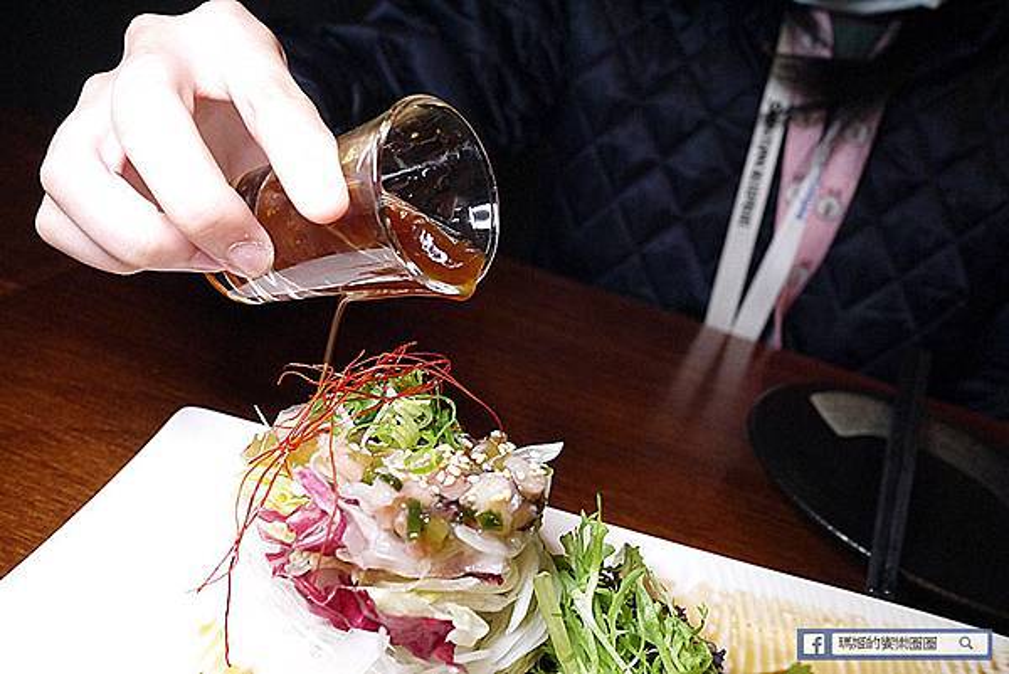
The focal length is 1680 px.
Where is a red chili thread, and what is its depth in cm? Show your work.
Pixel: (318, 421)
Endpoints: (197, 589), (412, 343)
Apparent size = √((412 - 197)² + (589 - 343)²) = 327 px
True size ≈ 9.0 cm
Distance from the camera = focal length × true size / apparent size = 1680 × 9.0 / 327 = 46.2 cm
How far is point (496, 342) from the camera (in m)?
0.600
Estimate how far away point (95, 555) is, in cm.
43.4
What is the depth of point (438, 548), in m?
0.410
